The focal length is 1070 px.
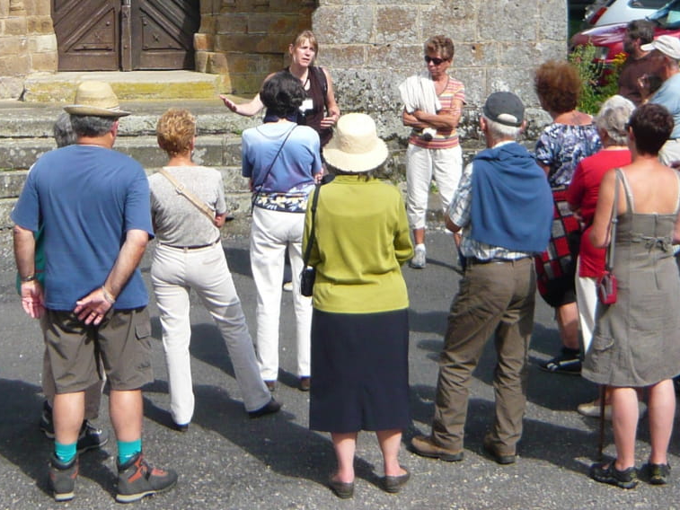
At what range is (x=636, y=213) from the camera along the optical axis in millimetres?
4551

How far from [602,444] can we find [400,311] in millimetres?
1193

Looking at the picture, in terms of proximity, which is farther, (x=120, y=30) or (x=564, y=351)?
(x=120, y=30)

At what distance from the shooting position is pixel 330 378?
4486 millimetres

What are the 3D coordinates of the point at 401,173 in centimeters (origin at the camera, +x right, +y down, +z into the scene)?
(55, -72, 955)

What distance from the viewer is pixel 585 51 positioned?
1205 centimetres

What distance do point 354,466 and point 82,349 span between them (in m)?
1.36

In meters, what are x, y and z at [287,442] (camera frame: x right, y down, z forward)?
(-0.25, 0.90, 5.13)

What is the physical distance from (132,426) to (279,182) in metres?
1.66

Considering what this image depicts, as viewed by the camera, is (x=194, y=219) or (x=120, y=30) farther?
(x=120, y=30)

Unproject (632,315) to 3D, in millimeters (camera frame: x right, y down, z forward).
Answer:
(1238, 257, 4578)

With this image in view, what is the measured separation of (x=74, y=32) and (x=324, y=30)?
383cm

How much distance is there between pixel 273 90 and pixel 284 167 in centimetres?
40

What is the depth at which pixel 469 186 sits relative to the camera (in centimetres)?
474

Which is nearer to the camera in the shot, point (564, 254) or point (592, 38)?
point (564, 254)

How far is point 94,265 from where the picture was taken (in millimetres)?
4313

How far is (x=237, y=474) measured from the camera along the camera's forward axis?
4767 mm

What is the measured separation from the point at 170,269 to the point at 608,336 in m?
2.01

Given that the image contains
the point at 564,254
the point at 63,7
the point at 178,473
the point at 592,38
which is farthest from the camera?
the point at 592,38

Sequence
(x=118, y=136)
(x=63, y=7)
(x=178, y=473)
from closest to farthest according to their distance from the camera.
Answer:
(x=178, y=473) < (x=118, y=136) < (x=63, y=7)

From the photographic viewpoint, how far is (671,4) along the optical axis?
1657 centimetres

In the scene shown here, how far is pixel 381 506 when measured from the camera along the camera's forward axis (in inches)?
177

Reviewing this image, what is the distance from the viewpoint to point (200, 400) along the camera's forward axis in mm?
5663
